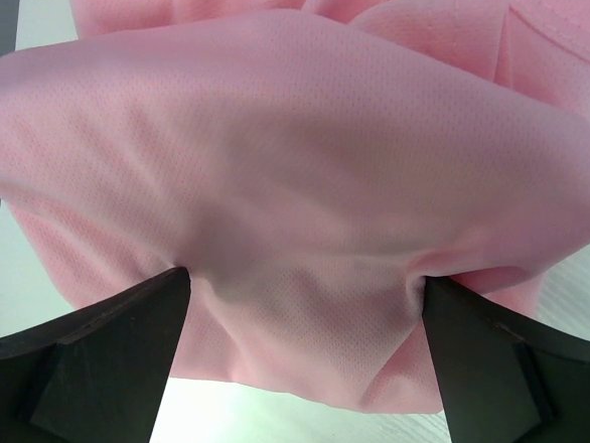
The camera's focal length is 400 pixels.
The straight-line distance between the gripper tips and the pink cloth at <314, 161> is 5.5 centimetres.
